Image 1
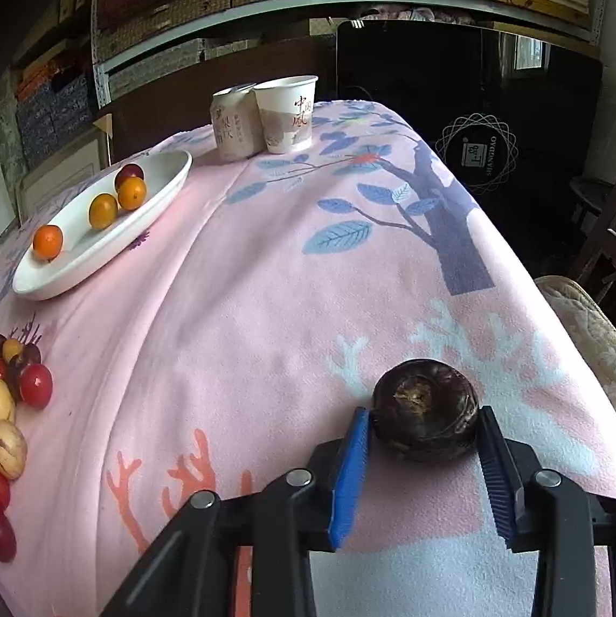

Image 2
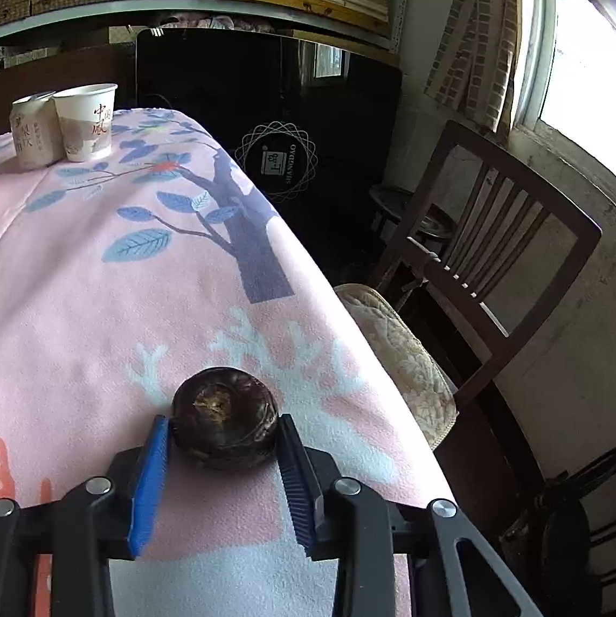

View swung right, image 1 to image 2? Yes
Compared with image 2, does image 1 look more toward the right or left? Left
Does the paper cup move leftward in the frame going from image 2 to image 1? No
